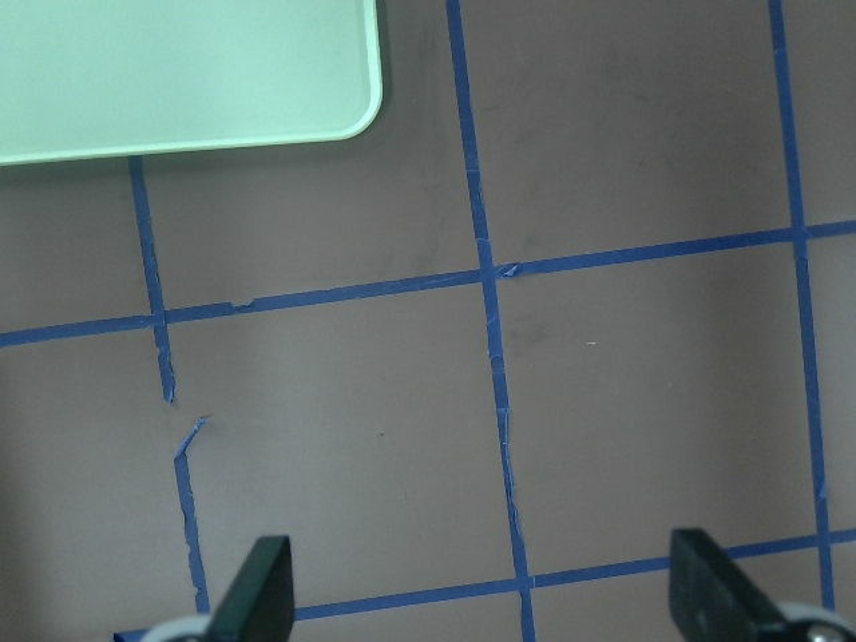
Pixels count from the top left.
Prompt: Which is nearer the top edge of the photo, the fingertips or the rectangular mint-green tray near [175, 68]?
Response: The rectangular mint-green tray near [175, 68] is closer to the top edge than the fingertips.

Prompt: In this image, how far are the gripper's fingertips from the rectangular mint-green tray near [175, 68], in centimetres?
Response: Distance is 41.7 centimetres.

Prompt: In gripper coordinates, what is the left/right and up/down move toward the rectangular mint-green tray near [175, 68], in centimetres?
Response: It's 19.6 centimetres left and 20.9 centimetres up.

